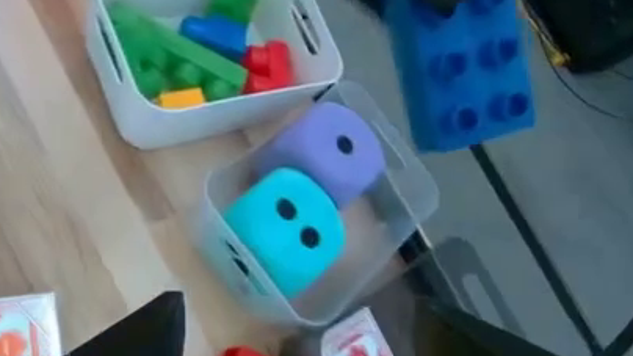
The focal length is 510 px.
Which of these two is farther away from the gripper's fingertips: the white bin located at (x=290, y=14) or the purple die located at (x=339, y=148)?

white bin

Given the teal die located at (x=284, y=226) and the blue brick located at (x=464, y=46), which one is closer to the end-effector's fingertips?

blue brick

